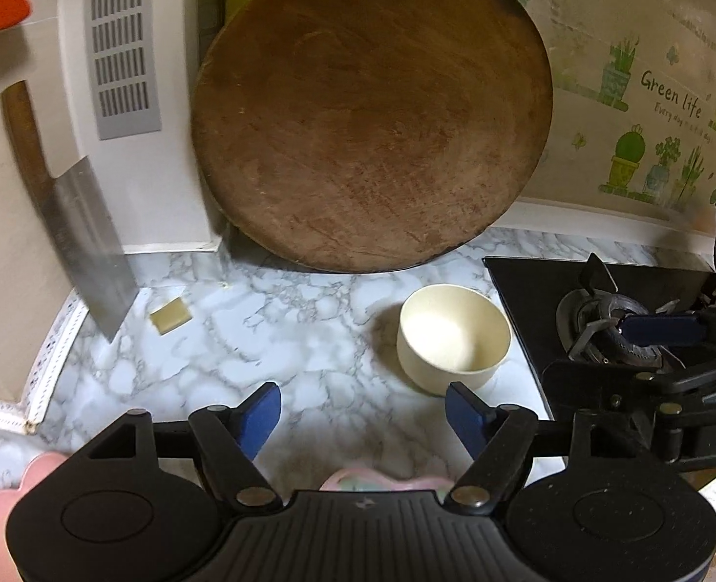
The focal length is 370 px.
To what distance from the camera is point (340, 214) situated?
1.355ft

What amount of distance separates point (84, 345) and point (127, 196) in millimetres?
180

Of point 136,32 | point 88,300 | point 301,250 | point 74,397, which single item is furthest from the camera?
point 301,250

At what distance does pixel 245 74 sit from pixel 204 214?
0.581 ft

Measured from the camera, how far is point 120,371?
1.122 ft

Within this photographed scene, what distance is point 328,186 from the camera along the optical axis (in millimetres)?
384

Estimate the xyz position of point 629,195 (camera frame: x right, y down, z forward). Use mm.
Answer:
(548, -197, 571)

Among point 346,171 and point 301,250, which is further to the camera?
point 301,250

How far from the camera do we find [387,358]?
0.390 m

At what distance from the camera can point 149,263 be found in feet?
1.374

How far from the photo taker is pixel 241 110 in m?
0.302

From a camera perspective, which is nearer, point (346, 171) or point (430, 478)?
point (430, 478)

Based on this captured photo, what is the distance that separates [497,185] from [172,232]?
406 millimetres

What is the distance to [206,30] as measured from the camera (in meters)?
0.293

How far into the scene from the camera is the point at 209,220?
1.331 feet

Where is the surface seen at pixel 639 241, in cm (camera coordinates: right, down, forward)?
(62.6, -11.6, 63.3)

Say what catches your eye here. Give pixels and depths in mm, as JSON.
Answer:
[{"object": "small yellow block", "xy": [171, 315], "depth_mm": 395}, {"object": "gas stove", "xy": [607, 308], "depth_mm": 401}, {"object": "cleaver", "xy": [82, 235], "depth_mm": 312}, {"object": "marble counter", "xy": [280, 337], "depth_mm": 400}, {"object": "cream bowl", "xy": [453, 340], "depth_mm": 412}, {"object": "round wooden cutting board", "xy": [373, 122], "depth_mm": 338}]

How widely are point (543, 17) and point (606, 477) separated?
57.1cm
